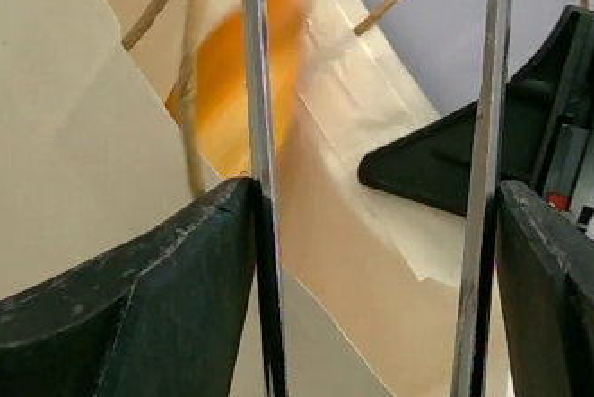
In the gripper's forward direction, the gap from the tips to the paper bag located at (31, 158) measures 67 millimeters.
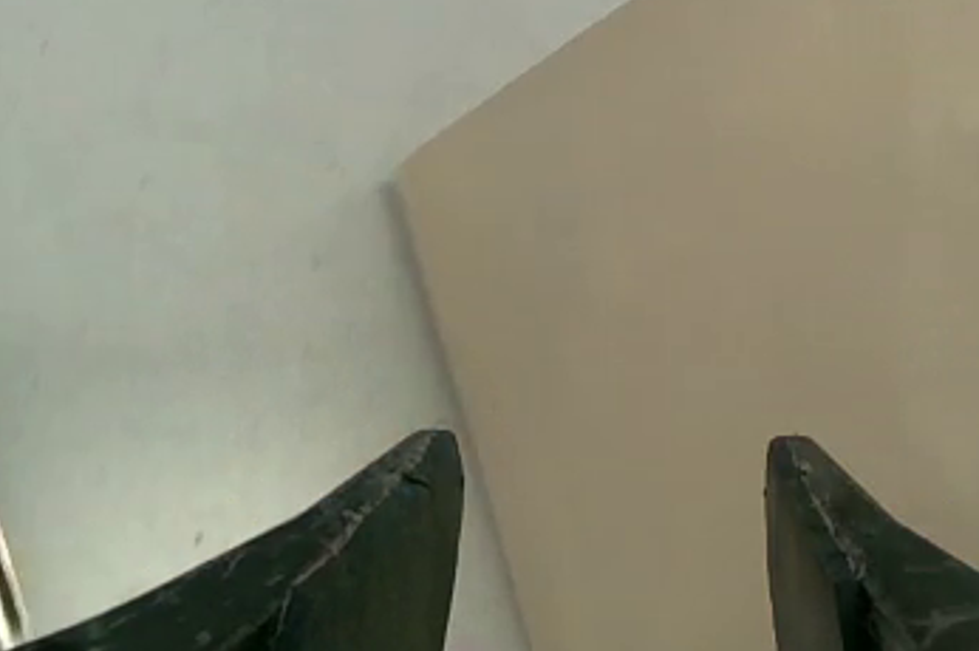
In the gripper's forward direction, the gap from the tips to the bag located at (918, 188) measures 111 millimeters.
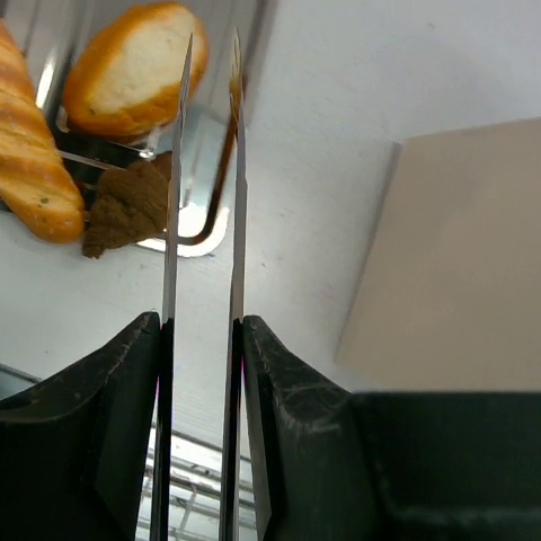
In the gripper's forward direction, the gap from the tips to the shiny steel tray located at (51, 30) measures 344 millimeters.
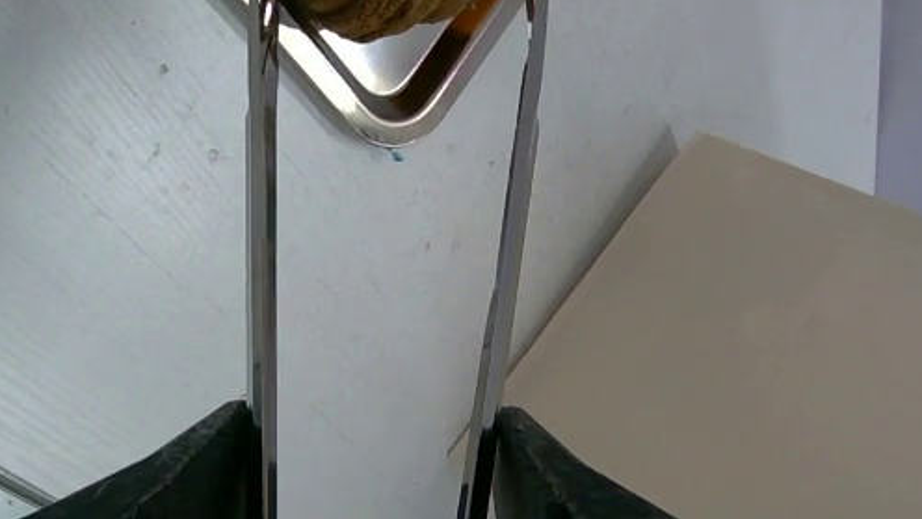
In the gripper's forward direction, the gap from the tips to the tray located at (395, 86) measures 199 millimeters.
